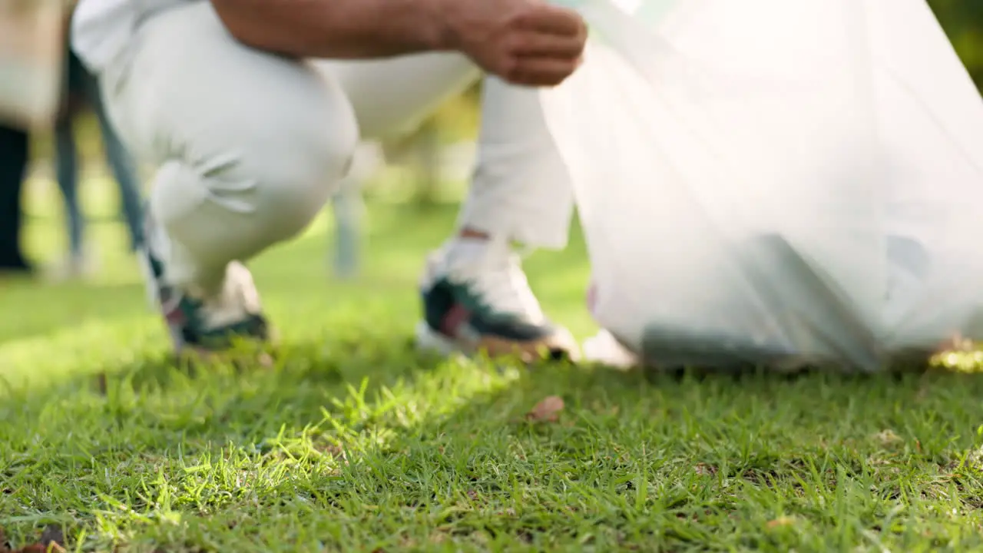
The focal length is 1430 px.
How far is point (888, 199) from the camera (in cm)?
170.1
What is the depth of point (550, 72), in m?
1.697
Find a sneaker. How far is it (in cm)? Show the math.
Location: (485, 306)
Edge pixels: (427, 273), (576, 357)
Apparent size = sqrt((576 - 427)^2 + (357 - 273)^2) = 171 px
Real size ≈ 25.0 cm
Distance from the camera = focal length * real size / apparent size = 1430 * 25.0 / 171 = 209.1 cm
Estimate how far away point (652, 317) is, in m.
1.820
